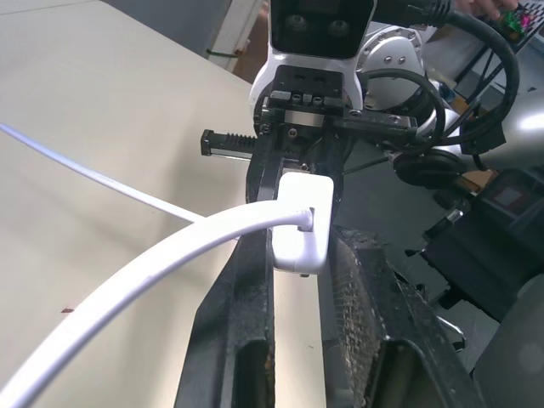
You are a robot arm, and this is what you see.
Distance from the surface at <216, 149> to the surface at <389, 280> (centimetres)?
The distance is about 14.1 centimetres.
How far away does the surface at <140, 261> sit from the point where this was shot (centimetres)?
Its depth is about 6.1 centimetres.
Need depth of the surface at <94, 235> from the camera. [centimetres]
I'd say 22.5 centimetres.
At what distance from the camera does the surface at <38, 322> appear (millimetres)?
171 millimetres.
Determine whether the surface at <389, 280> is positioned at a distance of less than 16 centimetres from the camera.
yep
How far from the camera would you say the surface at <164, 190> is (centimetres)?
Around 29.5 centimetres.
